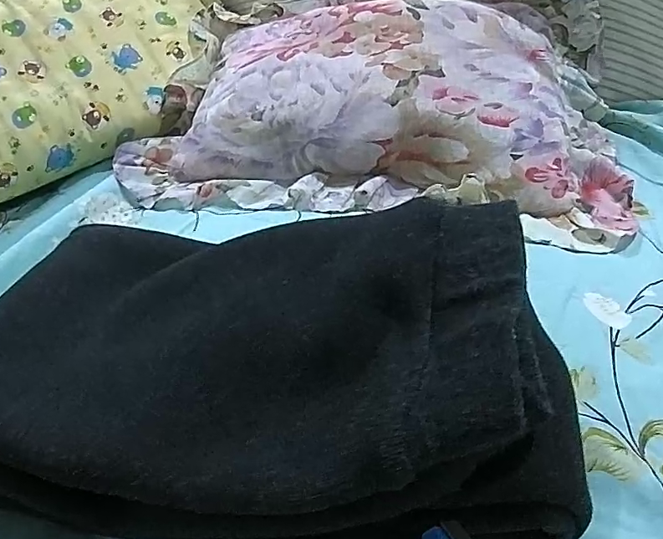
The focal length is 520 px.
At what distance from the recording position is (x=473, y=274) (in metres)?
0.161

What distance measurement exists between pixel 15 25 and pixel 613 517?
2.094ft

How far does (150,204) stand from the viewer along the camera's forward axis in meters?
0.461

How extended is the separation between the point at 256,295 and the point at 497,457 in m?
0.094

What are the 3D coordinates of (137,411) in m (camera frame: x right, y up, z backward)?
(-0.061, -0.044, -0.150)

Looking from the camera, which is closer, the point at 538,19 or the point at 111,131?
the point at 538,19

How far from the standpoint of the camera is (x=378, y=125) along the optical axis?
419 mm

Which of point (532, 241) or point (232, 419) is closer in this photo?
point (232, 419)

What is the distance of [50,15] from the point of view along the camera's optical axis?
47.3 cm

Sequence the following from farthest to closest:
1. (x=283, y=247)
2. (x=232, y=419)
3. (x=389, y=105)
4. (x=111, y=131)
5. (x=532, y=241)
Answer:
1. (x=111, y=131)
2. (x=389, y=105)
3. (x=532, y=241)
4. (x=283, y=247)
5. (x=232, y=419)

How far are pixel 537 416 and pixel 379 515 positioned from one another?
52mm

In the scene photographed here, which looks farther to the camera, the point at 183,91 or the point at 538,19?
the point at 183,91

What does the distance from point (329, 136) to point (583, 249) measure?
0.730ft

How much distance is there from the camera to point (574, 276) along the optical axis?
0.309 metres

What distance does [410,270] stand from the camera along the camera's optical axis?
0.168 meters

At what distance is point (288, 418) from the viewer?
0.147 metres

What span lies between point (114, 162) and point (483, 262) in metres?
0.434

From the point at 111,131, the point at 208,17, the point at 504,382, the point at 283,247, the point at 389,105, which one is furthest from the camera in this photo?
the point at 208,17

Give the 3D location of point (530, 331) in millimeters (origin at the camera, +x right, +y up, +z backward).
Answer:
(72, -19, -176)

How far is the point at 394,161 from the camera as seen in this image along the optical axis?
421mm

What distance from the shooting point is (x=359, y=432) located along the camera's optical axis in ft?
0.435

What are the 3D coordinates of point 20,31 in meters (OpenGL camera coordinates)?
(-0.311, 0.282, -0.450)

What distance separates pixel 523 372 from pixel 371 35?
1.326ft
